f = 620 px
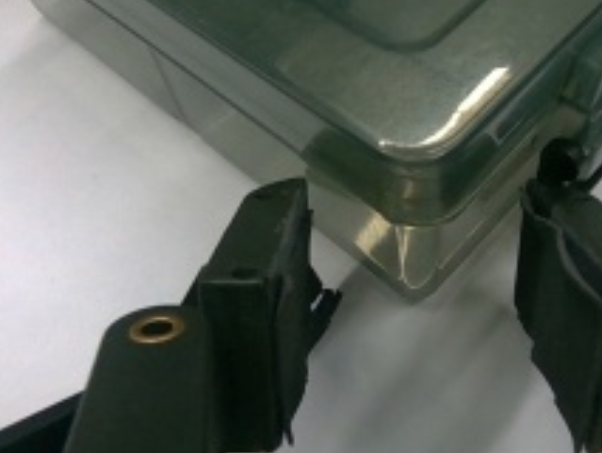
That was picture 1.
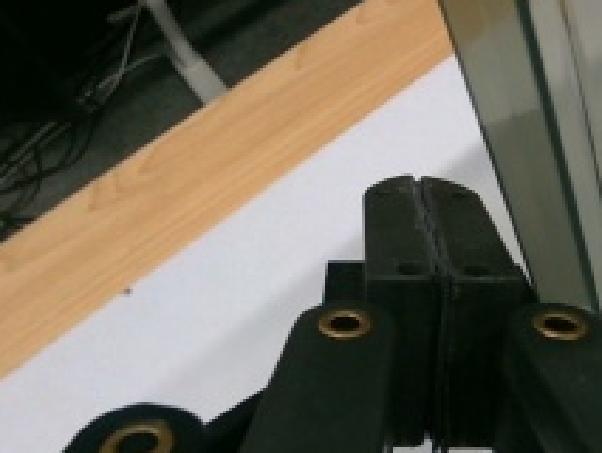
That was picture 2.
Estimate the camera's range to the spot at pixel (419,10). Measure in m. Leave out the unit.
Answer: 0.313
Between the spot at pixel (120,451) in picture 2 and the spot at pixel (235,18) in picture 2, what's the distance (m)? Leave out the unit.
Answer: 1.754
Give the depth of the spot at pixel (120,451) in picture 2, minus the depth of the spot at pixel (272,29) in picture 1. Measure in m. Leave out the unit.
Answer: -0.026
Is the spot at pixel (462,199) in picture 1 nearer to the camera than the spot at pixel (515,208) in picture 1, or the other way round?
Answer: spot at pixel (462,199) in picture 1
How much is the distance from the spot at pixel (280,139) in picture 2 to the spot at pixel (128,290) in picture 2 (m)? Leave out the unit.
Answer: 0.099
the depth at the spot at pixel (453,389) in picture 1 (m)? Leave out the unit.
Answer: 0.101
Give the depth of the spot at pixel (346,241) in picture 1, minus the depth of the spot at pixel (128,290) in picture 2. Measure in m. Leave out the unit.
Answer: -0.119
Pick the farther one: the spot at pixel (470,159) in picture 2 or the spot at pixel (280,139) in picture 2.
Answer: spot at pixel (280,139) in picture 2
